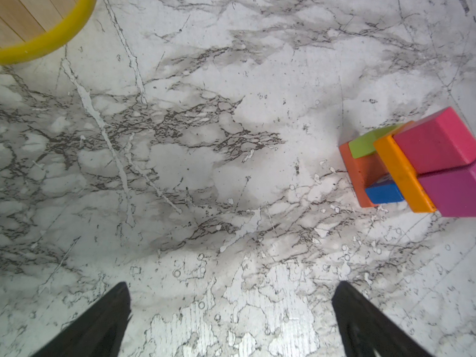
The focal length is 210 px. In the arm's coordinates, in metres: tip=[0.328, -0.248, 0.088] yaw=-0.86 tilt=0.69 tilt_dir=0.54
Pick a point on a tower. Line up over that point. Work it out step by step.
Tower: pixel (426, 165)
Where the gripper would land: (214, 262)
Offset right in the picture ~ 0.133 m
Offset up in the picture ~ 0.064 m
Picture right, in the arm's axes = (cos(yaw), sin(yaw)) = (cos(-0.86), sin(-0.86)) = (0.652, -0.758)
Picture up, in the arm's axes = (-sin(yaw), cos(yaw)) = (0.758, 0.652)
Move = offset right * picture right + offset up * picture up = 0.133 * (0.652, -0.758) + 0.064 * (0.758, 0.652) = (0.135, -0.059) m
New position = tip + move = (0.328, -0.248) + (0.135, -0.059) = (0.463, -0.307) m
Distance to move = sqrt(0.135**2 + (-0.059)**2) = 0.147 m
Lined up before moving (within 0.02 m)? 0.147 >= 0.02, so no
